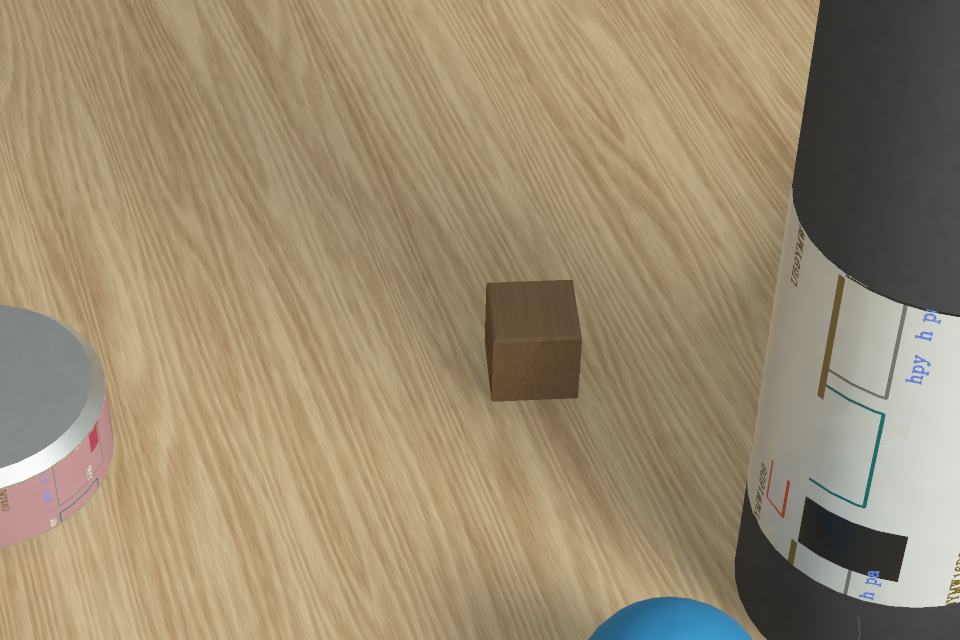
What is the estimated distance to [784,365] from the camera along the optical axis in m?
0.602

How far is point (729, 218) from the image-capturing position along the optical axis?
0.811 metres

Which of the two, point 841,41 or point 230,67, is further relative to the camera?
point 230,67

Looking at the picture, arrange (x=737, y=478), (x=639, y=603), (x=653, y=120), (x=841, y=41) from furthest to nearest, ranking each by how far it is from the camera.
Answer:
(x=653, y=120)
(x=737, y=478)
(x=639, y=603)
(x=841, y=41)

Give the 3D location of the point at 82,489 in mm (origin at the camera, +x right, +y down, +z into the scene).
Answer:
(-126, 54, 691)

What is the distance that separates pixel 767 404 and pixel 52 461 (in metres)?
0.221

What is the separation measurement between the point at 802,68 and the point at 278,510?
31.2 cm

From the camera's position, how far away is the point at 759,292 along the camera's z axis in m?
0.781

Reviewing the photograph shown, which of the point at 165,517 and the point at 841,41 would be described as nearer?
the point at 841,41

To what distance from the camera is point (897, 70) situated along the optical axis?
0.509 metres

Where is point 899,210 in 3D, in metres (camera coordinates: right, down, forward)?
(0.103, -0.027, 0.533)

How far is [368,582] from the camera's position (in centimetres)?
68.0

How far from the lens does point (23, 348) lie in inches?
27.68

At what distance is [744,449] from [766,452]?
0.096 m

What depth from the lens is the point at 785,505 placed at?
62.6 cm

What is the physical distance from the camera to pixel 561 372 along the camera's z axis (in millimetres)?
730

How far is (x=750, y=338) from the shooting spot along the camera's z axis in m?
0.764

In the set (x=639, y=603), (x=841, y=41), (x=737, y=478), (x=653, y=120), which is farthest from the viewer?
(x=653, y=120)

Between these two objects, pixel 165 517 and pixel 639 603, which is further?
pixel 165 517

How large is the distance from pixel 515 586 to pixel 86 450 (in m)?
0.142

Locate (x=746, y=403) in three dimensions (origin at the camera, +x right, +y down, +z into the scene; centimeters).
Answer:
(9.1, 2.8, 74.0)

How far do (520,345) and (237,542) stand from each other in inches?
4.48

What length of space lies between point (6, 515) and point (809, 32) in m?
0.404
